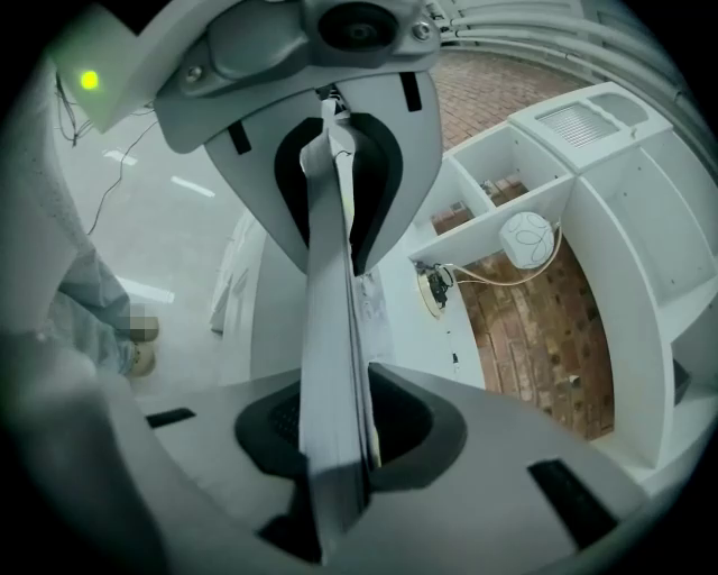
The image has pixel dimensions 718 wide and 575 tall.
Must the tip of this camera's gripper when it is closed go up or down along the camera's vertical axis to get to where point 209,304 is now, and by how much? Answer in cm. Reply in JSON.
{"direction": "down", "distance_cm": 4.9}

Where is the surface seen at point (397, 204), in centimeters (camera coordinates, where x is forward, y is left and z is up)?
(9.1, -2.3, 4.4)

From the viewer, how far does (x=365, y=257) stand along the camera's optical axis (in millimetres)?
113

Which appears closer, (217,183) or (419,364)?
(419,364)

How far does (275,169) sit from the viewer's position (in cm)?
6.9

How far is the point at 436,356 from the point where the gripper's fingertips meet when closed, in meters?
0.370

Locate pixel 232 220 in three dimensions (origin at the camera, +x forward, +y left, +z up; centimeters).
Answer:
(77.3, 67.2, 33.1)

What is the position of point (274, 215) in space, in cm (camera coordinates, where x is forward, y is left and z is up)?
(8.6, 4.6, 3.7)

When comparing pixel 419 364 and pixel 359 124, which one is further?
pixel 419 364

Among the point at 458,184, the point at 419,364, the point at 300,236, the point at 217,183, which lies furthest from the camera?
the point at 217,183

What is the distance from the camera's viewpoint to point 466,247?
1.399 ft

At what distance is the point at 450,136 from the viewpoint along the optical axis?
776mm

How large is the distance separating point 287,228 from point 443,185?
633mm

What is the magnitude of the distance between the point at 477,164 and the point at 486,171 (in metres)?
0.056

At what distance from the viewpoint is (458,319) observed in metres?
0.510

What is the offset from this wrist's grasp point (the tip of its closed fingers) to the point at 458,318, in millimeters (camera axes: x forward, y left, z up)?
(405, -344, -68)

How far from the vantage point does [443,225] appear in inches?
27.97

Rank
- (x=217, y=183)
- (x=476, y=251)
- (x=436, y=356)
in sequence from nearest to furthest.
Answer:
(x=436, y=356)
(x=476, y=251)
(x=217, y=183)

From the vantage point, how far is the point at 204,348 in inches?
21.99

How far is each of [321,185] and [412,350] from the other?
1.006ft

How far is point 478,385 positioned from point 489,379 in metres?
0.089

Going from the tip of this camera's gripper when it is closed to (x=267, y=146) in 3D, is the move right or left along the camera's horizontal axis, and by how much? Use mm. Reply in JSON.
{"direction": "left", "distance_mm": 32}

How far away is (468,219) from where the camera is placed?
2.057ft

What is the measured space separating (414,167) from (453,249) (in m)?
0.431

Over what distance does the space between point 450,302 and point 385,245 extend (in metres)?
0.532

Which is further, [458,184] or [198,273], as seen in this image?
[198,273]

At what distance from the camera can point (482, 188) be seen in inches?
15.38
